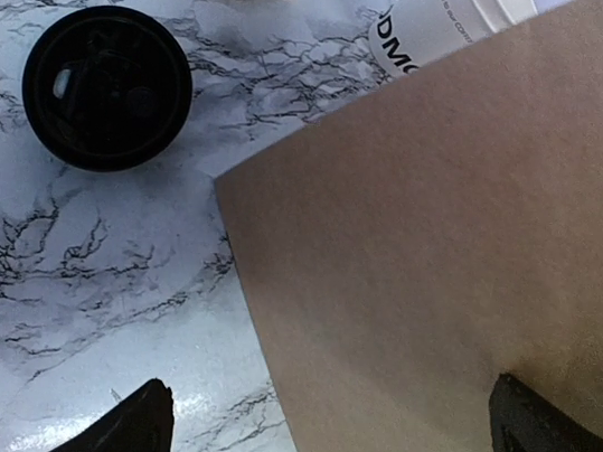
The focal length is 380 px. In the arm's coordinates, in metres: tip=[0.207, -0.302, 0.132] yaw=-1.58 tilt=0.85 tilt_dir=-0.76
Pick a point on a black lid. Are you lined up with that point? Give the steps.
Black lid: at (107, 87)
Going straight down, the gripper lands at: (193, 333)
Error right in the picture ≈ -0.056 m
Error up in the picture ≈ 0.127 m
Picture right, in the arm's axes = (cos(yaw), sin(yaw)) = (cos(-1.58), sin(-1.58)) = (-0.009, -1.000)
Picture up, in the arm's axes = (-sin(yaw), cos(yaw)) = (1.000, -0.009)
Move = error right · picture right + error up · picture up = -0.056 · (-0.009, -1.000) + 0.127 · (1.000, -0.009) = (0.128, 0.055) m
Goal = tip + move = (0.207, -0.302) + (0.128, 0.055) = (0.335, -0.247) m
Length of the move = √(0.128² + 0.055²) = 0.139 m
Lined up (within 0.02 m)? 0.139 ≥ 0.02, so no
